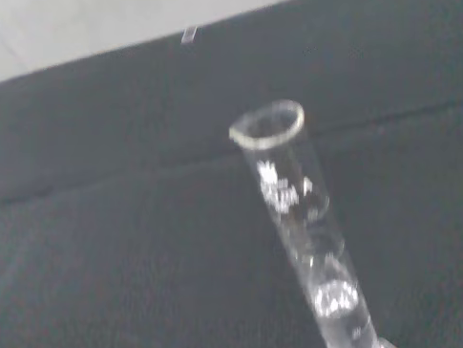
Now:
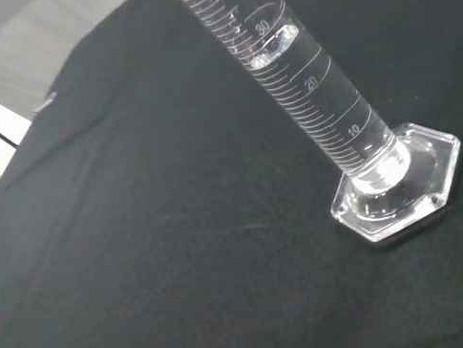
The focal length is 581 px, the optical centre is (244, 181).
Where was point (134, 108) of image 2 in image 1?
[89, 198]
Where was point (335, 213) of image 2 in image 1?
out of view
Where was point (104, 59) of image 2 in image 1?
[45, 120]
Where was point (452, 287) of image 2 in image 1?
out of view
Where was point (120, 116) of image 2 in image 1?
[71, 200]
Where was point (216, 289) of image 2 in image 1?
out of view
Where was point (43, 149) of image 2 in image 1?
out of view
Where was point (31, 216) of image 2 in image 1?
out of view
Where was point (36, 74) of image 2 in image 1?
out of view
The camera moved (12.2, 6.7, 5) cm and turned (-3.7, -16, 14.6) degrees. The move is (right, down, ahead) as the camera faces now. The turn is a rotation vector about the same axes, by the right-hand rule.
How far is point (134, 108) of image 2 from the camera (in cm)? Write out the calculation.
In image 1: (89, 198)
Lens distortion: small
Without the rotation = (89, 198) rotated by (3.7, 16, -14.6) degrees = (257, 178)
Shift in x = 257 - 134 = 123 px
Pixels from centre = 257 - 244 = 13 px
Depth = (focal length * move right - pixels from centre * move ahead) / shift = (581 * 12.2 - 13 * 5) / 123 = (7088.2 - 65) / 123 = 7023.2 / 123 = 57.1 cm
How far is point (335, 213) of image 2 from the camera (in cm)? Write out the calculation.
In image 1: out of view, so can't triangulate
Depth: about 26.6 cm
